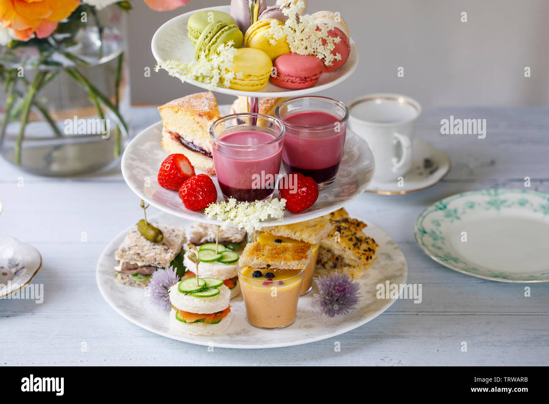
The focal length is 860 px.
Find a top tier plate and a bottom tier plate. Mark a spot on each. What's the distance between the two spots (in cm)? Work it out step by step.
Top tier plate: at (184, 51), depth ~ 68.2 cm
Bottom tier plate: at (239, 325), depth ~ 74.0 cm
Difference across the image ~ 22.8 cm
Depth difference = 74.0 - 68.2 = 5.8 cm
Total distance = sqrt(difference across the image**2 + depth difference**2) = sqrt(22.8**2 + 5.8**2) = 23.5 cm
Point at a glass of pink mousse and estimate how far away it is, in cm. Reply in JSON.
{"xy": [313, 136], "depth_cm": 69.7}
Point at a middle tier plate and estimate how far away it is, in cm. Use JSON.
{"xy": [169, 200], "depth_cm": 69.4}
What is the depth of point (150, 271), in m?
0.791
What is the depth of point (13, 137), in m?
0.929
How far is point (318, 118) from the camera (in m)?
0.725
